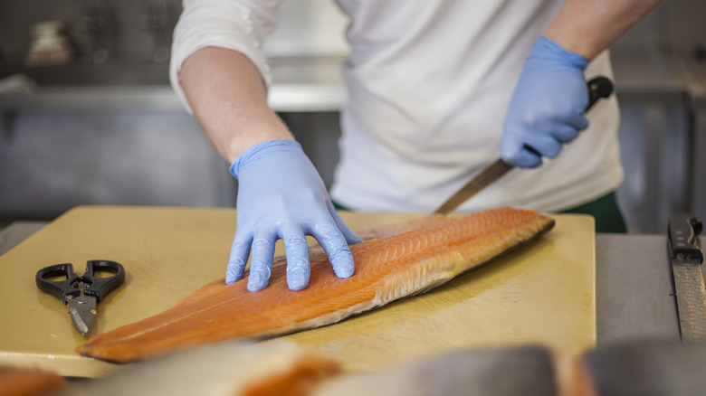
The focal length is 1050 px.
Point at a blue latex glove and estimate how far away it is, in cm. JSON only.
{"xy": [283, 216], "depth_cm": 119.3}
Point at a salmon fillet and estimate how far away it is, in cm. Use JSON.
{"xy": [326, 291], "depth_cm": 112.8}
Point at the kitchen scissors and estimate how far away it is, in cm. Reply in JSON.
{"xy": [75, 288], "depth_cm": 116.3}
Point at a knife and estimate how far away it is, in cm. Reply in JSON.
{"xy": [503, 166], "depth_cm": 141.4}
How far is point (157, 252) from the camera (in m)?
1.31
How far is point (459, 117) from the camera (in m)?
1.53
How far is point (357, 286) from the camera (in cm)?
113.4
